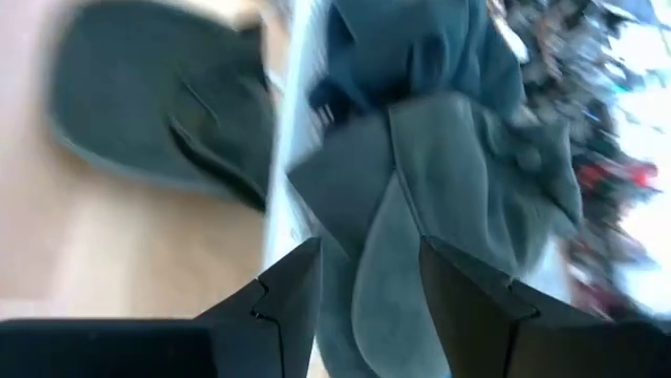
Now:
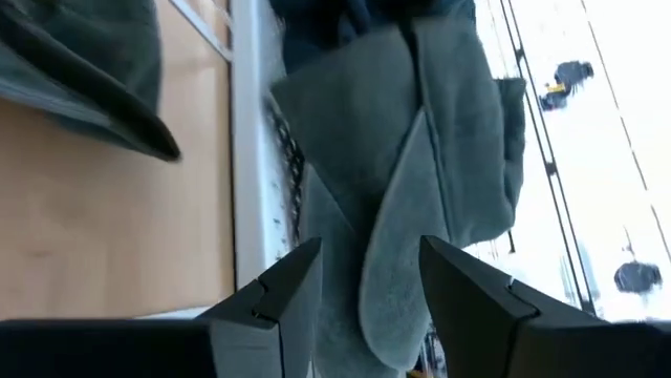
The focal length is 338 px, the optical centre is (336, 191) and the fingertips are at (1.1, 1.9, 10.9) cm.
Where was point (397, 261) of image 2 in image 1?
[382, 294]
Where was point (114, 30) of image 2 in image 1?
[242, 137]
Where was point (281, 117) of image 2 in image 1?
[296, 191]
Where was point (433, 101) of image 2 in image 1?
[404, 165]
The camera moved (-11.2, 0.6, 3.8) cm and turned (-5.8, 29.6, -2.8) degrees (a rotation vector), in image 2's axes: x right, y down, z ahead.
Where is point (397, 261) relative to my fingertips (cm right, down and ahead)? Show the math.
Match in image 1: (382, 294)
Lens distortion: small
Without the rotation = (382, 294) rotated by (5.8, -29.6, 2.8) degrees = (197, 260)
Shift in x = 197 − 397 = -200 px
Pixels from centre = 197 − 336 = -139 px
Depth = (focal length × move right − pixels from centre × move ahead) ÷ shift = (338 × (-11.2) − (-139) × 3.8) ÷ (-200) = (-3785.6 − (-528.2)) ÷ (-200) = -3257.4 ÷ (-200) = 16.3 cm
Right of the camera = (x − centre x) × depth ÷ focal length = (397 − 336) × 16.3 ÷ 338 = 2.9 cm
Down from the camera = (y − centre y) × depth ÷ focal length = (261 − 191) × 16.3 ÷ 338 = 3.4 cm
From the fingertips = (right, down, depth) − fingertips = (2.9, 3.4, 16.3) − (1.1, 1.9, 10.9) = (1.8, 1.5, 5.4) cm
Is that point where the fingertips would close? no
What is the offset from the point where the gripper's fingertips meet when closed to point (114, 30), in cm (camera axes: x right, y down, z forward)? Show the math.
Match in image 1: (242, 137)
Lens distortion: small
Without the rotation = (242, 137) rotated by (5.8, -29.6, 2.8) degrees = (-5, 61)
Shift in x = -5 − 114 = -119 px
Pixels from centre = -5 − 336 = -341 px
Depth = (focal length × move right − pixels from centre × move ahead) ÷ shift = (338 × (-11.2) − (-341) × 3.8) ÷ (-119) = (-3785.6 − (-1295.8)) ÷ (-119) = -2489.8 ÷ (-119) = 20.9 cm
Right of the camera ≈ -13.9 cm
Down from the camera ≈ -10.0 cm
From the fingertips = (right, down, depth) − fingertips = (-13.9, -10.0, 20.9) − (1.1, 1.9, 10.9) = (-15.0, -11.9, 10.0) cm
Is that point where the fingertips would close? no
